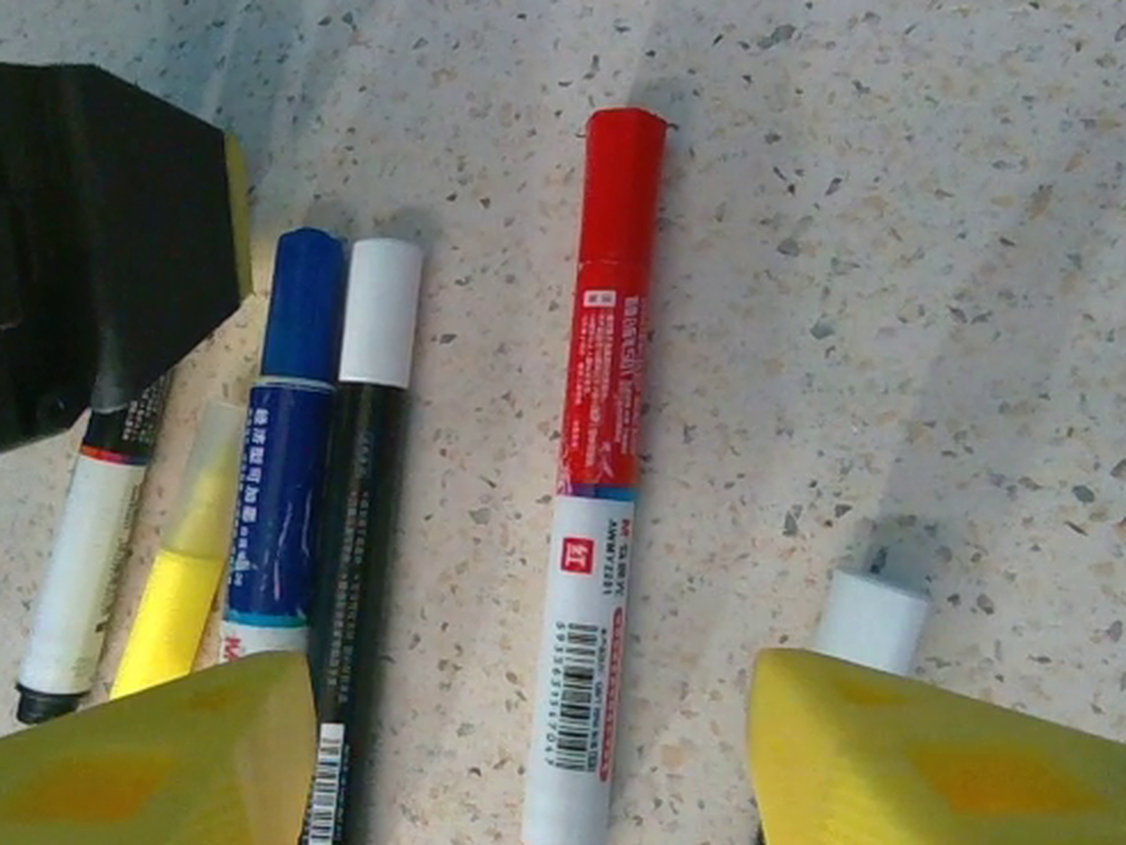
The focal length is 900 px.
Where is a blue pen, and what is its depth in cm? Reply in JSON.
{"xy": [280, 475], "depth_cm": 18.7}
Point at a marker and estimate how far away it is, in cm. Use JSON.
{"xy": [571, 756], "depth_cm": 15.9}
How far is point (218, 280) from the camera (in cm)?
17.9
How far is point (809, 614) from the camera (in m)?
0.16
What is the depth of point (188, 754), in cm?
6.8
